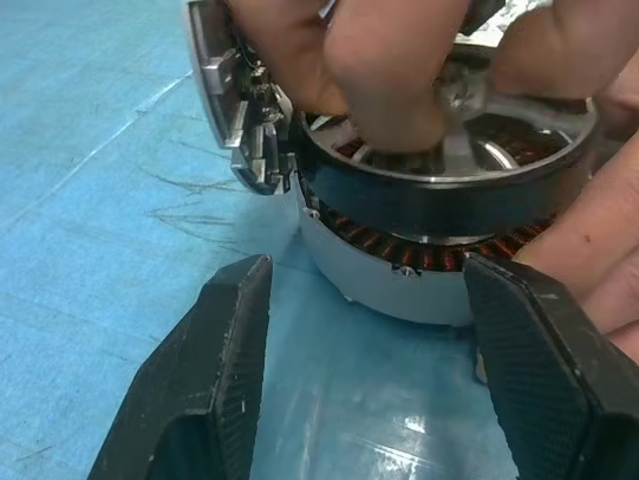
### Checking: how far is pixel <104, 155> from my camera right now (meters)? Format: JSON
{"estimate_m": 0.219}

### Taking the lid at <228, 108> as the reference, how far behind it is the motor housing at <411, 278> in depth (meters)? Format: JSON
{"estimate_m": 0.030}

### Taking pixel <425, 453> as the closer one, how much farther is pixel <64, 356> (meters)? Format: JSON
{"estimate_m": 0.026}

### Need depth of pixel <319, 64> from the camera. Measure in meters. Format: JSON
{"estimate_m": 0.098}

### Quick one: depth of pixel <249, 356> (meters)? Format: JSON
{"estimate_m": 0.081}

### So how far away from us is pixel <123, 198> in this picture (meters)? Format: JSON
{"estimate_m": 0.198}

